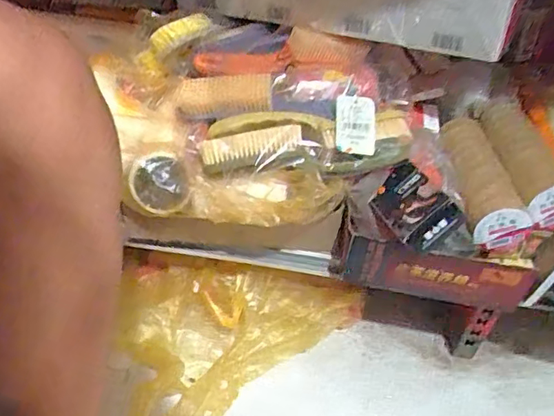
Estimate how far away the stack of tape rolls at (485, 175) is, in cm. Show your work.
Endpoints: (461, 116), (508, 245)
Real size ≈ 15.3 cm
Size in pixels = √((508 − 461)² + (245 − 116)²) = 137 px
Focal length ≈ 540 px
Depth = focal length × real size ÷ size in pixels = 540 × 15.3 ÷ 137 = 60.3 cm
